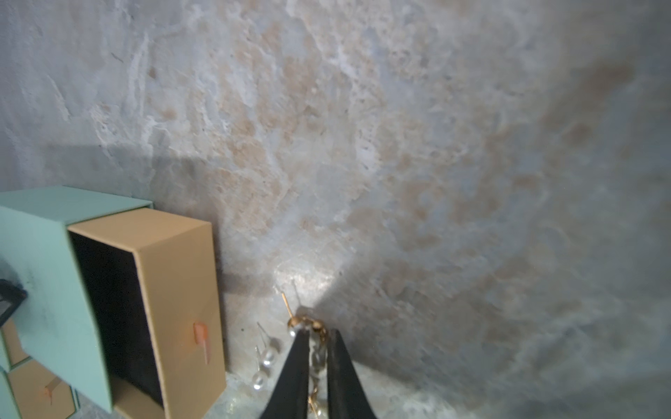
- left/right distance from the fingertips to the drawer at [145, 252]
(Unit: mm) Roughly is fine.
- Maybe 59 mm left.
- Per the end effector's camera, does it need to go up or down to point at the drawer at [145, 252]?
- That's a move up.
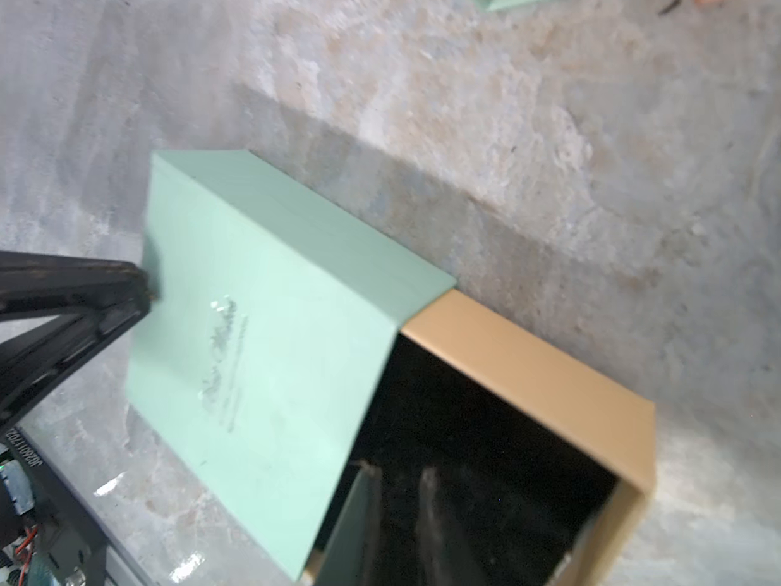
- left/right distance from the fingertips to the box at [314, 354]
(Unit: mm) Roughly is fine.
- Maybe 23 mm left.
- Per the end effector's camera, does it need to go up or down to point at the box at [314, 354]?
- That's a move up.
